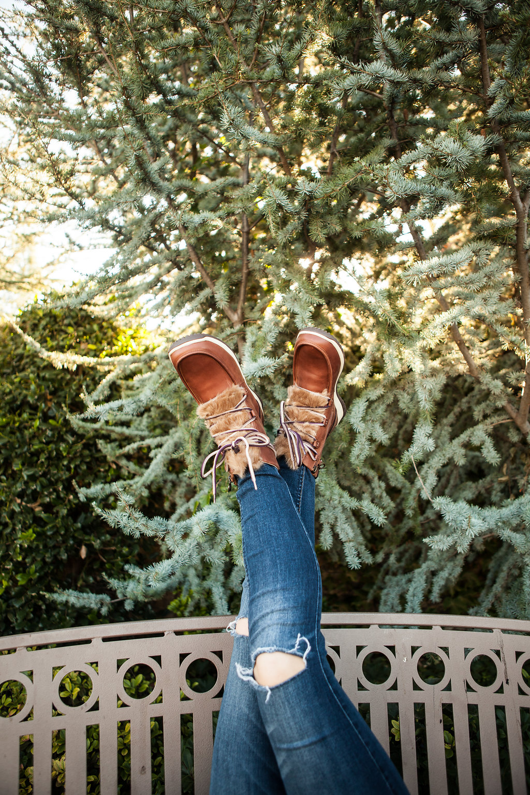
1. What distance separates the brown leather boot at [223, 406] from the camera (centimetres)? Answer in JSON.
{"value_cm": 64.3}
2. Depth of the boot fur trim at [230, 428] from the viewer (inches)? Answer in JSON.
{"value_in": 24.8}
